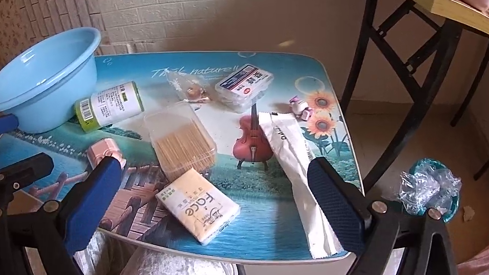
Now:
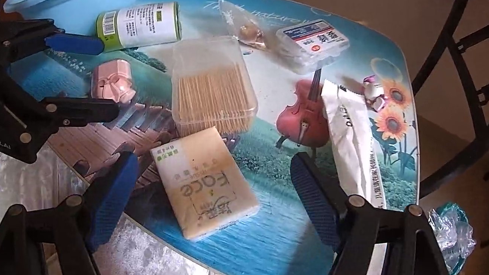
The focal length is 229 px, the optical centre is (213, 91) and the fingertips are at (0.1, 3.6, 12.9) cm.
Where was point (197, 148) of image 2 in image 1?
[186, 184]
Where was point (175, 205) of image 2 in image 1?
[186, 223]
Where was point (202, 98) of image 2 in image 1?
[176, 151]
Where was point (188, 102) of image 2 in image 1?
[167, 156]
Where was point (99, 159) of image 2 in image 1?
[117, 215]
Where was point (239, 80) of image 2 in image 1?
[197, 131]
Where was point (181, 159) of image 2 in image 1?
[179, 194]
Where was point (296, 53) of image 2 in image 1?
[233, 99]
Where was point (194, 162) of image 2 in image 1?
[187, 193]
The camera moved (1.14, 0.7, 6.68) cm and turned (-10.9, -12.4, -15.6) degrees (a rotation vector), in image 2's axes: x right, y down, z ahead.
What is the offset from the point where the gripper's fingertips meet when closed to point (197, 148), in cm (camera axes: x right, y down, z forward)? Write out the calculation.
Match in image 1: (186, 184)
Lens distortion: too large to triangulate
Estimated depth ≈ 13.2 cm
Right of the camera = (x - centre x) · depth / focal length = (197 - 213) · 13.2 / 229 = -0.9 cm
Down from the camera = (y - centre y) · depth / focal length = (148 - 91) · 13.2 / 229 = 3.3 cm
Offset = (right, down, depth) - fingertips = (-0.9, 3.3, 13.2) - (0.1, 3.6, 12.9) = (-1.0, -0.3, 0.3) cm
Would closing now pinch that exact spot? yes
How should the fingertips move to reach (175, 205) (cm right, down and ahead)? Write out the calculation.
Match in image 1: (186, 223)
Lens distortion: too large to triangulate
Estimated depth ≈ 11.0 cm
Right of the camera ≈ -2.0 cm
Down from the camera ≈ 6.0 cm
Offset = (right, down, depth) - fingertips = (-2.0, 6.0, 11.0) - (0.1, 3.6, 12.9) = (-2.1, 2.4, -1.9) cm
Would closing now pinch that exact spot? no
